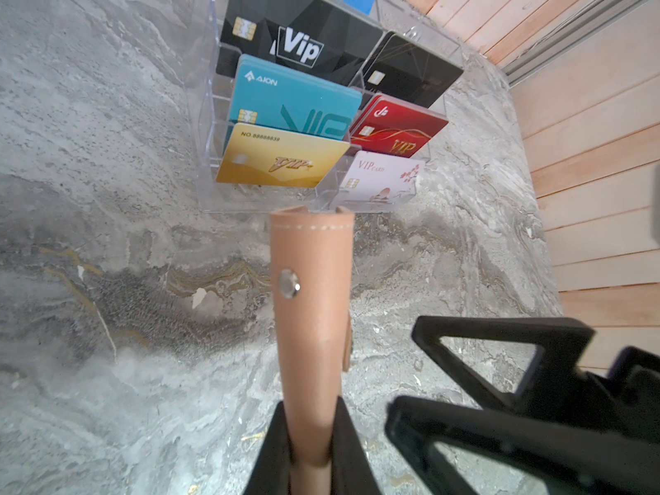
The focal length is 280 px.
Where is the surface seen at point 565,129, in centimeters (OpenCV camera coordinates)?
(46.4, -21.9, 59.8)

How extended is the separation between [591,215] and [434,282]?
18.02 inches

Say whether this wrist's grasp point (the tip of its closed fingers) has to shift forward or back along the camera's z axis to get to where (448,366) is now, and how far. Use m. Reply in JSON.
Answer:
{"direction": "forward", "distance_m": 0.073}

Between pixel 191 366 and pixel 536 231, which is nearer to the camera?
pixel 191 366

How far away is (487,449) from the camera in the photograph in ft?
0.28

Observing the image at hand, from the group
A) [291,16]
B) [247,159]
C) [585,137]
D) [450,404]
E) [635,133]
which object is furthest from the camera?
[585,137]

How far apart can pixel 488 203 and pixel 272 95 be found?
39.1 centimetres

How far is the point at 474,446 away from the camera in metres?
0.09

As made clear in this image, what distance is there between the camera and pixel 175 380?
155 millimetres

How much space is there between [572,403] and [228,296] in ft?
0.65

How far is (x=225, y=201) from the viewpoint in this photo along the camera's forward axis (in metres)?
0.20

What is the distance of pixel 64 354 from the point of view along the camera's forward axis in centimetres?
12.9

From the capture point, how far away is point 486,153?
0.48 meters

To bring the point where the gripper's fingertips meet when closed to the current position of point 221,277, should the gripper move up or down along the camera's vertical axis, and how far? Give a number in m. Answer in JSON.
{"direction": "up", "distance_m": 0.034}

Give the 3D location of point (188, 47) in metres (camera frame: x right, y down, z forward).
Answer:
(-0.106, -0.140, 0.203)

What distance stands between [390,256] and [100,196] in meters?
0.24

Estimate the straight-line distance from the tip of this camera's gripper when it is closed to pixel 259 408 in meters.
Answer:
0.11

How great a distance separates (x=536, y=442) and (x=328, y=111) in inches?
7.15

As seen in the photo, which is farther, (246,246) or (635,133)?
(635,133)

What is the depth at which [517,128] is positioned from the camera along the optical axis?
1.916 feet

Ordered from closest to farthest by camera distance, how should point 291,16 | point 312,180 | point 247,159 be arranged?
1. point 291,16
2. point 247,159
3. point 312,180

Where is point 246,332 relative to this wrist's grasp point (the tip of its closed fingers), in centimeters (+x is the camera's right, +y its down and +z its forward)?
(-4.9, 0.2, 9.3)

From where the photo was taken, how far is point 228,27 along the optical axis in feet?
0.47

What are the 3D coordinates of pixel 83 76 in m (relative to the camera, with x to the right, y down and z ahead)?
(-0.150, -0.097, 0.159)

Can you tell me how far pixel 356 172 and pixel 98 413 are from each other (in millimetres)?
219

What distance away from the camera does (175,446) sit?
14.8 centimetres

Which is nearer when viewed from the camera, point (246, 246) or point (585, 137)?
point (246, 246)
